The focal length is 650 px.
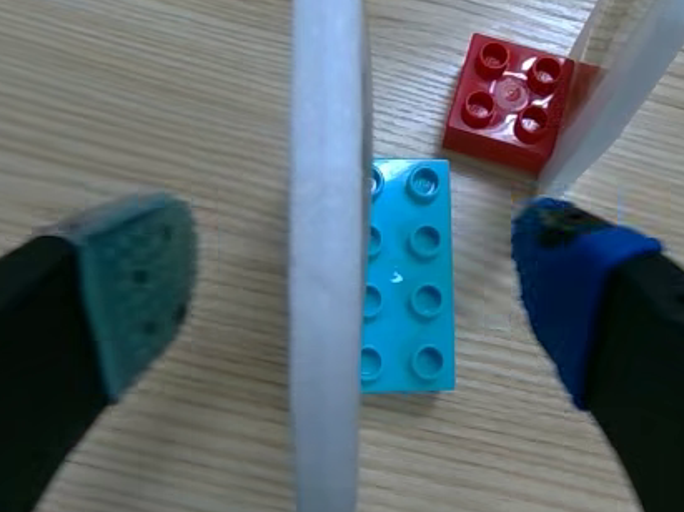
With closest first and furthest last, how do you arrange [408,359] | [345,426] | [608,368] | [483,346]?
[345,426]
[608,368]
[408,359]
[483,346]

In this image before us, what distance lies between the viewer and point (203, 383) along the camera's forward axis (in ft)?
0.67

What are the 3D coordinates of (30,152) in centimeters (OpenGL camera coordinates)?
(-9.7, 3.3, -21.3)

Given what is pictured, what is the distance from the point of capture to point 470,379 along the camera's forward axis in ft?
0.67

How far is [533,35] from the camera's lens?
0.22 meters

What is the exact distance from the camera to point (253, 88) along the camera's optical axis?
216 mm

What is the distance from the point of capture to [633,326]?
96 mm

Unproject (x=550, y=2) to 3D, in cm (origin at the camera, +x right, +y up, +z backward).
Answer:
(7.4, 9.1, -22.0)

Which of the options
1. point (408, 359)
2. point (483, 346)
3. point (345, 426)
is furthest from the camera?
point (483, 346)

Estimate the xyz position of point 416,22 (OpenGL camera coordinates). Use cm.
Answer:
(2.6, 8.1, -22.0)

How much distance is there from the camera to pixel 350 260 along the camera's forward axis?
6.1 cm

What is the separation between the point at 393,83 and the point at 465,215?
0.167 ft

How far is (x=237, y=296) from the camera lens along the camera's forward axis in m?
0.21

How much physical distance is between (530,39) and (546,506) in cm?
15.4

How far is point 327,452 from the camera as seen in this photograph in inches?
2.59

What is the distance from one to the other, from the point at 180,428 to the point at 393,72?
0.430 feet

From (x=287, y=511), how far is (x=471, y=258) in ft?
0.31

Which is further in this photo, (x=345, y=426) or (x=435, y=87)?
(x=435, y=87)

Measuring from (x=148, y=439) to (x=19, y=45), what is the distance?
13.2 centimetres

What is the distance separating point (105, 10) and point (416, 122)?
110 millimetres

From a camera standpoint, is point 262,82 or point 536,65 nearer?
point 536,65

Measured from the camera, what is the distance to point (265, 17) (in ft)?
0.72

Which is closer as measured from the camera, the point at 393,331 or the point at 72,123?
the point at 393,331
